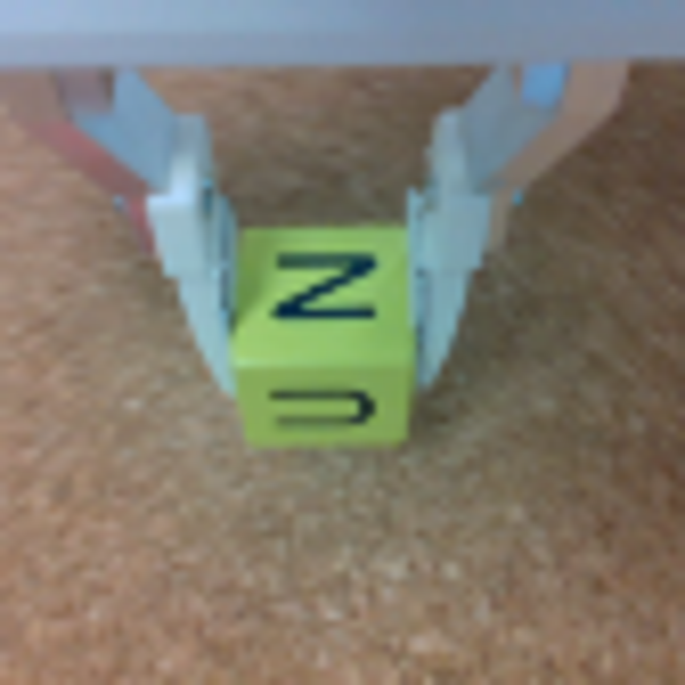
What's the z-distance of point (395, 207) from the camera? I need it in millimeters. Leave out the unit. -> 257
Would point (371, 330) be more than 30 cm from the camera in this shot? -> No.
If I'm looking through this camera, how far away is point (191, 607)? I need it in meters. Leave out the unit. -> 0.209
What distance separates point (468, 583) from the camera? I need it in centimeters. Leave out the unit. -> 20.3
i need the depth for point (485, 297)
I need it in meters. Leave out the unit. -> 0.239
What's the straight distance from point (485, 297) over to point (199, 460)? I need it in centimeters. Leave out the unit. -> 9.0
